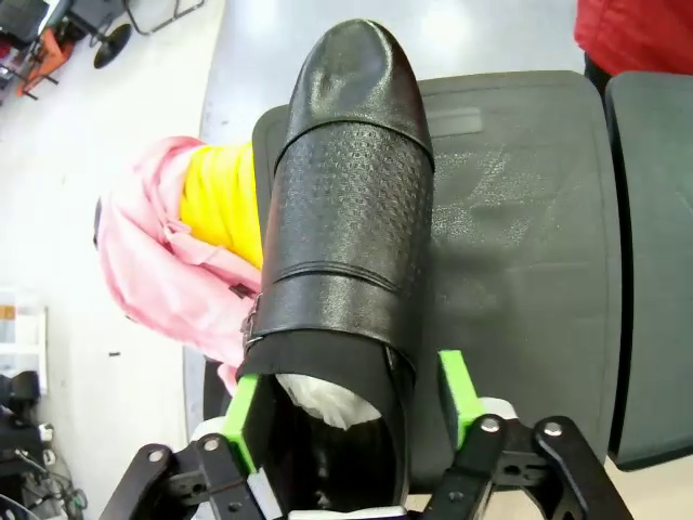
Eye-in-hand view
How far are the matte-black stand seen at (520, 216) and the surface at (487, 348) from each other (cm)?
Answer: About 7.5 centimeters.
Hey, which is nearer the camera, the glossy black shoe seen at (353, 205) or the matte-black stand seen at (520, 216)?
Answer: The glossy black shoe.
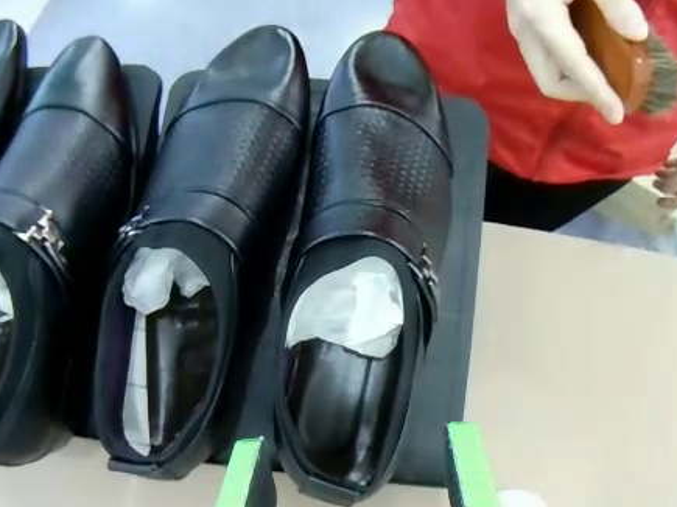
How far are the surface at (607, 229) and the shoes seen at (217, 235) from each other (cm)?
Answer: About 141.4 centimeters.
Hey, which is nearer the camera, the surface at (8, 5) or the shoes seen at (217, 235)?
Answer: The shoes seen at (217, 235).
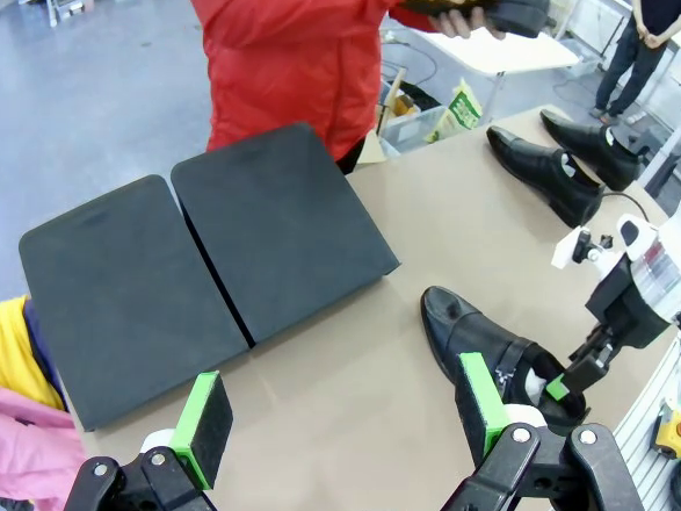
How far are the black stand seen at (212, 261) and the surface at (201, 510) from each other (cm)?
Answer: About 42.2 centimeters.
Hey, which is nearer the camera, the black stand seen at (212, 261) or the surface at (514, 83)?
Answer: The black stand seen at (212, 261).
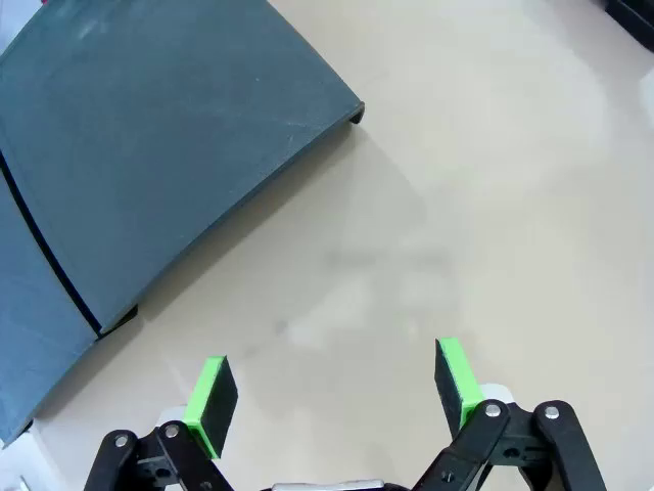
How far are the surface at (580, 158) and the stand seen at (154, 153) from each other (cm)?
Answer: About 29.3 centimeters.
